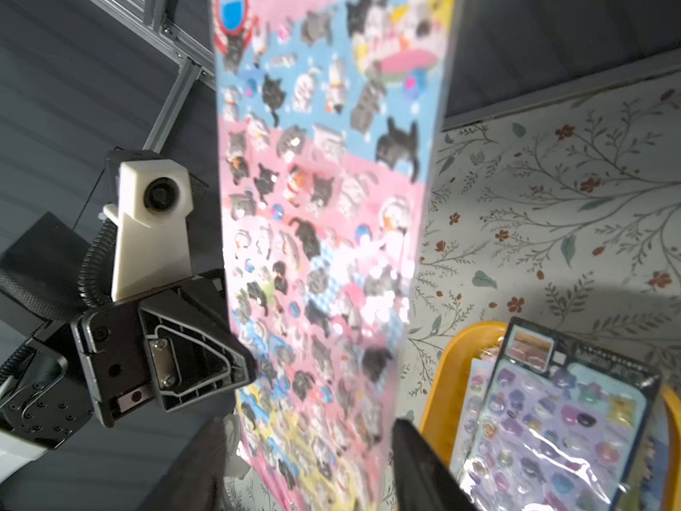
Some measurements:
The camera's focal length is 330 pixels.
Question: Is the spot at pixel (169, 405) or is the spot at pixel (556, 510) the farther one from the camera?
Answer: spot at pixel (556, 510)

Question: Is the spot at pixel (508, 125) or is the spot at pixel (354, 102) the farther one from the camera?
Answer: spot at pixel (508, 125)

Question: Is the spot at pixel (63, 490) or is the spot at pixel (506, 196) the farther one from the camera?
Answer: spot at pixel (63, 490)

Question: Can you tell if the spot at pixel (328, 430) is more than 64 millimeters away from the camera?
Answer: yes

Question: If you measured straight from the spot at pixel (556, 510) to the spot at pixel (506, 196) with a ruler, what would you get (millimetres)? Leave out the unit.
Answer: 294

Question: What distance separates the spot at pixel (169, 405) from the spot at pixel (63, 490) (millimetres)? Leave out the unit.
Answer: 725

